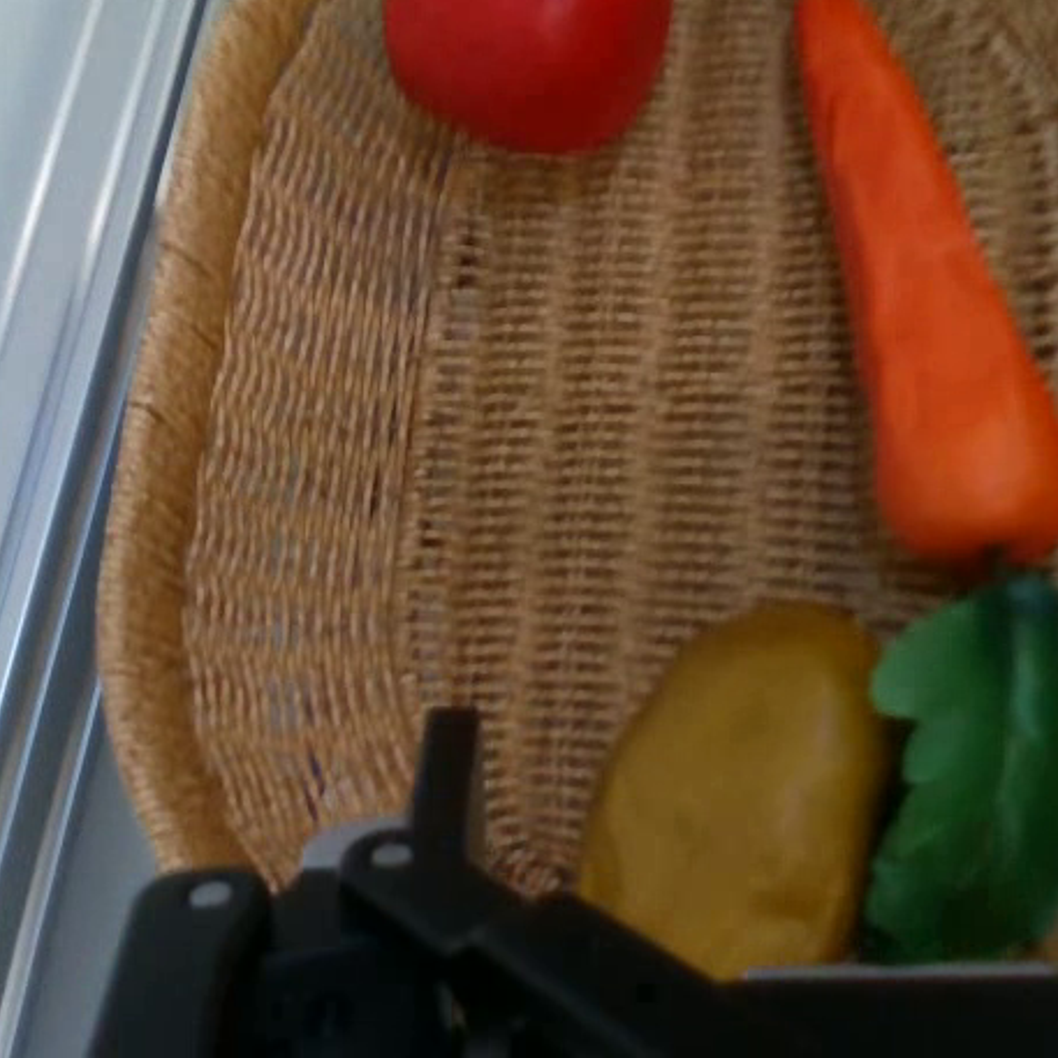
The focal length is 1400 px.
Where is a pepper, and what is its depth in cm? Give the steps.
Location: (529, 45)
Edges: (387, 49), (663, 49)
Apparent size = 663 - 387 = 276 px
True size ~ 7.4 cm
Depth = focal length * true size / apparent size = 1400 * 7.4 / 276 = 37.5 cm
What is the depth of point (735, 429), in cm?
36.4
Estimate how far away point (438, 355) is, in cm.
39.7
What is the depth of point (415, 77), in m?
0.37
